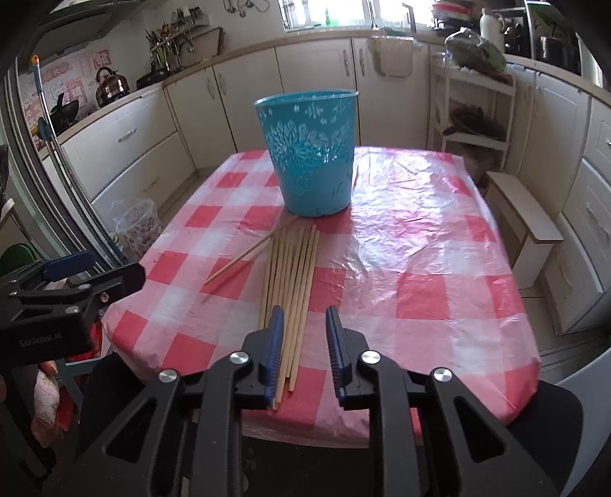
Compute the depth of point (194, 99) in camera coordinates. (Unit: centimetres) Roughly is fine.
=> Approx. 105 centimetres
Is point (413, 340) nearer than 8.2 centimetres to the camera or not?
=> Nope
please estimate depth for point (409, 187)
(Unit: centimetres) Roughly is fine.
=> Approx. 34 centimetres
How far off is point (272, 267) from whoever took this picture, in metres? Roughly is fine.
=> Approx. 0.27 metres
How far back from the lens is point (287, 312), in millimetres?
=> Approx. 224 millimetres
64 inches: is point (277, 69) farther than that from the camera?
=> Nope
